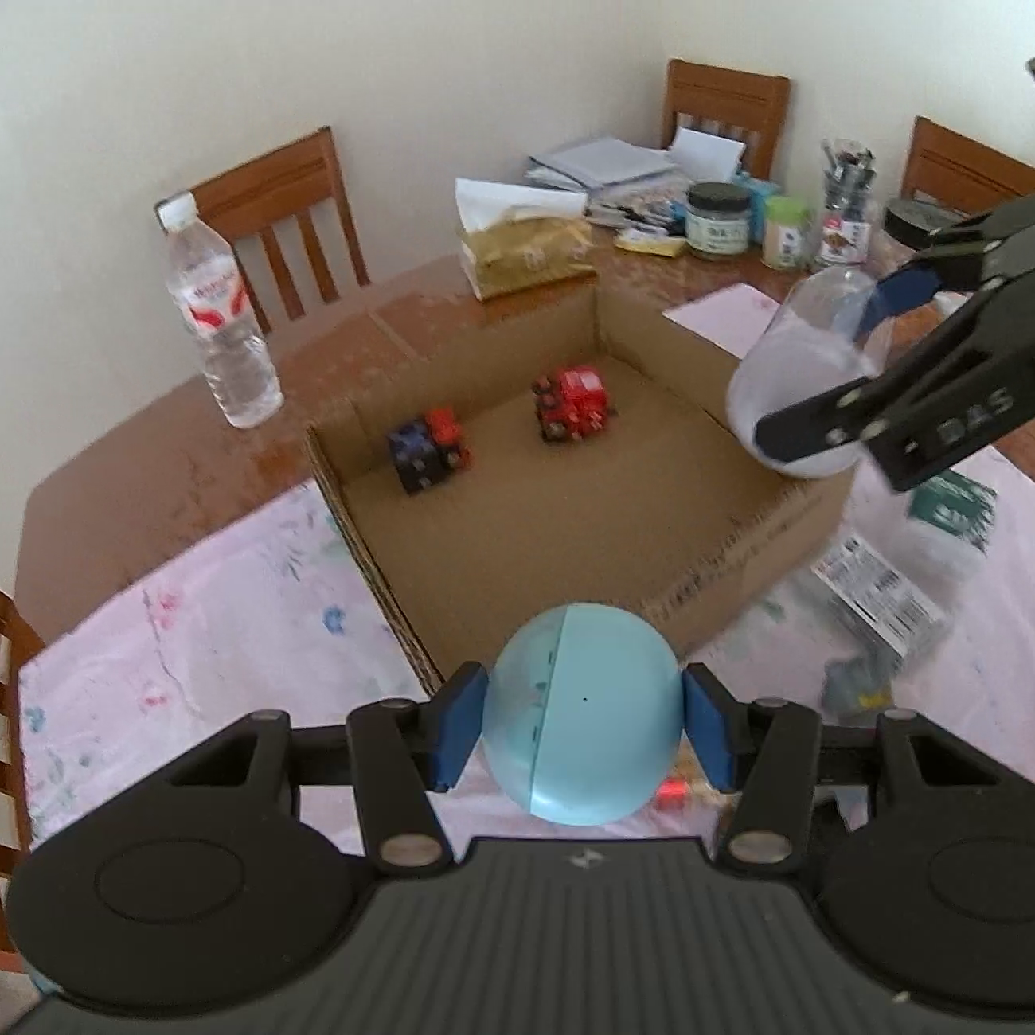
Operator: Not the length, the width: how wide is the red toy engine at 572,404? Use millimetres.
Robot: roughly 50 mm
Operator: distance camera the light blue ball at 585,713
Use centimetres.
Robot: It's 12.9 cm away.
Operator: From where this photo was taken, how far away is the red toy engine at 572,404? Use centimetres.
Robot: 38.7 cm, roughly.
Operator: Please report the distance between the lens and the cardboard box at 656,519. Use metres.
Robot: I'd estimate 0.355 m.
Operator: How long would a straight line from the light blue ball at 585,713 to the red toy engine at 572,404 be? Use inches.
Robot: It's about 11.3 in.
